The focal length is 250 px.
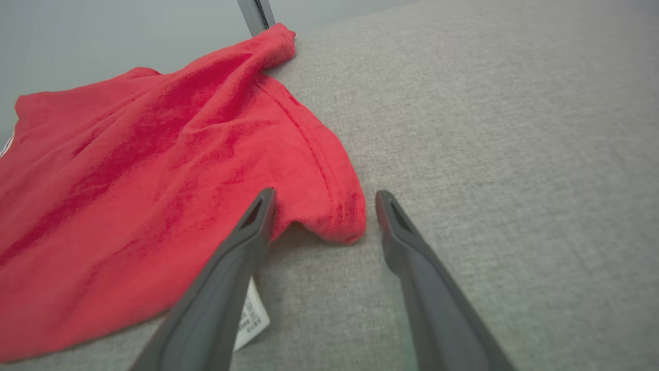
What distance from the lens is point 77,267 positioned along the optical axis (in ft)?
0.419

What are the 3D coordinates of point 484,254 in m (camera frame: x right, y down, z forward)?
(0.061, 0.028, 0.095)

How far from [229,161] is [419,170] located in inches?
4.06

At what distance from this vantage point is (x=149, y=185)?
0.512ft

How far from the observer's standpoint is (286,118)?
0.164 metres

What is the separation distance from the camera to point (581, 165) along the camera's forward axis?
108 mm

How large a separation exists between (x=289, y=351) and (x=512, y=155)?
0.131 metres

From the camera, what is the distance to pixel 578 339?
0.073m

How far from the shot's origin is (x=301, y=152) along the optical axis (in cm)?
13.7

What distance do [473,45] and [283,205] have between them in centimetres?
19.4

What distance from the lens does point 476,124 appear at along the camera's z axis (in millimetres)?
136

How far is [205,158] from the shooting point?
141mm

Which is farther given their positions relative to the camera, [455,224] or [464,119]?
[464,119]

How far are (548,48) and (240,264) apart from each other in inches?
9.39

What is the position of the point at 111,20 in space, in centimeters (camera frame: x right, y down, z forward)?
(-47.9, -36.0, 53.0)

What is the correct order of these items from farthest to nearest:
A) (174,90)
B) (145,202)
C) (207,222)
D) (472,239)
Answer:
(174,90) > (145,202) > (207,222) > (472,239)

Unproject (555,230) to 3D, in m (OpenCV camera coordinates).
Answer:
(0.089, 0.019, 0.094)

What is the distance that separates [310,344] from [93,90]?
321 millimetres

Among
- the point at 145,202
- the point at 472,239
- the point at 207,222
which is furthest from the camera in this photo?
the point at 145,202

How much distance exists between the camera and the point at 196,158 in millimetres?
142

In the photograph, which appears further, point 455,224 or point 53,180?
point 53,180

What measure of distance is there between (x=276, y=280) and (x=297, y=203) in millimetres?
34
